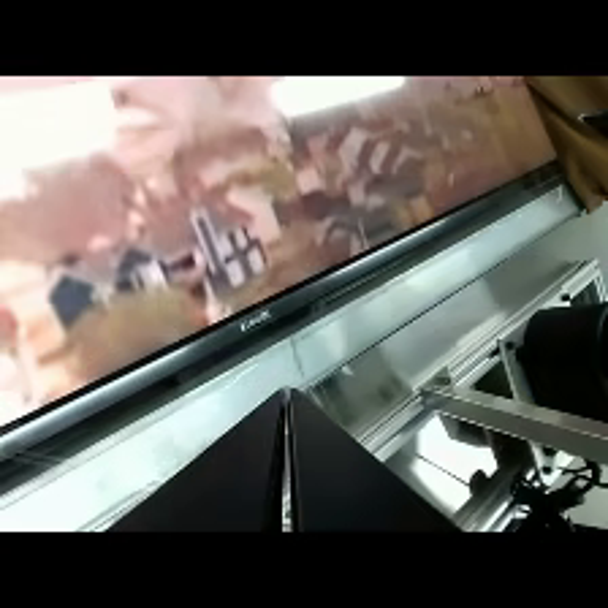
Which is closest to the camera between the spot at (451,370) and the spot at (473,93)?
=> Looks like the spot at (451,370).
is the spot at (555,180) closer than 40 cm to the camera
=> no
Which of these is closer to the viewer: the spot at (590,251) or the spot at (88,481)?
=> The nearer one is the spot at (88,481).
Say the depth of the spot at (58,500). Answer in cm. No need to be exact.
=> Depth: 34 cm.
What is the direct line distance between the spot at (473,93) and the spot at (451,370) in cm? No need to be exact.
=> Around 32 cm, point to point.
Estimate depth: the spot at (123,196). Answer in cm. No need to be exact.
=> The depth is 42 cm.
